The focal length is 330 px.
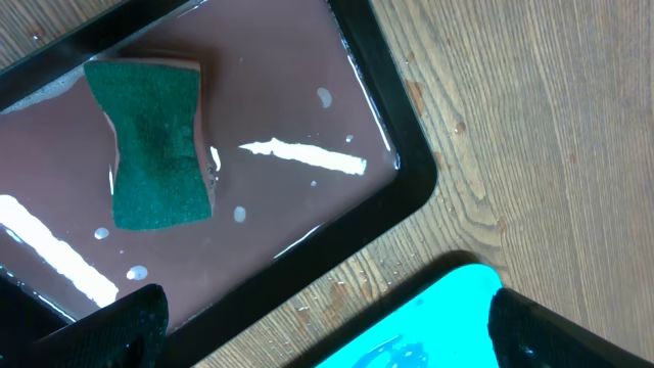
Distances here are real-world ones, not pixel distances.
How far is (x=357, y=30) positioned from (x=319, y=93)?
4.5cm

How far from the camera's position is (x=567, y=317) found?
42.0 cm

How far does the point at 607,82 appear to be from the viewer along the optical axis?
0.305 metres

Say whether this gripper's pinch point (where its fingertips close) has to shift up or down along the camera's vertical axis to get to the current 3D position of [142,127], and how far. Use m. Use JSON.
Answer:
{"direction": "up", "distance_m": 0.064}

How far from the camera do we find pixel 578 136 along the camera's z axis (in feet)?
1.041

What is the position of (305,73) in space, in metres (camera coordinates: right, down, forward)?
(-0.015, -0.072, 0.213)

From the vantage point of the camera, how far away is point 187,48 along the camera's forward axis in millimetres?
188

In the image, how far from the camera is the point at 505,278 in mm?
354

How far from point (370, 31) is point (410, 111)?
0.177 ft

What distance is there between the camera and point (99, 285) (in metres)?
0.216

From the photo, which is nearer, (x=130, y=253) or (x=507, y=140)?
(x=130, y=253)

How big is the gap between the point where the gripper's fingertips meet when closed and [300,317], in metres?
0.206

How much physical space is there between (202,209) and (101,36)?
0.335ft

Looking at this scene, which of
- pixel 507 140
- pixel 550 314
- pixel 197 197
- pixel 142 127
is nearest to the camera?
pixel 550 314

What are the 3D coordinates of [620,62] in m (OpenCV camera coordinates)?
(0.269, -0.113, 0.303)

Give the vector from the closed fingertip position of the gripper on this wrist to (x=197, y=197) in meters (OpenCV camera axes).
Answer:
(-0.076, -0.026, 0.101)

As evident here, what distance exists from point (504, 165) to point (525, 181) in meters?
0.036

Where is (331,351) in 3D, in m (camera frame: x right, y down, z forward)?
(0.003, 0.153, 0.305)

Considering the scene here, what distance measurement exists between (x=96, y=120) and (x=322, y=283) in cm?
19.7

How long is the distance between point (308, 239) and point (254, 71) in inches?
4.95

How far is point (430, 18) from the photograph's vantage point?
23.2 centimetres

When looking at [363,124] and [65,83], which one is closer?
[65,83]

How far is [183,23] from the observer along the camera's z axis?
18.3cm

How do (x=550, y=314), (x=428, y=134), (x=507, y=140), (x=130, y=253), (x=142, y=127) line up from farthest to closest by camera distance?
(x=507, y=140)
(x=428, y=134)
(x=130, y=253)
(x=142, y=127)
(x=550, y=314)

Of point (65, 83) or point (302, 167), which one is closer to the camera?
point (65, 83)

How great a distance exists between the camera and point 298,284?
8.97 inches

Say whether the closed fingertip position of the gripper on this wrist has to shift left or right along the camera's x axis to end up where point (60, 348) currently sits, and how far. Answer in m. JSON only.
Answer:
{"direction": "left", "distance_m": 0.048}
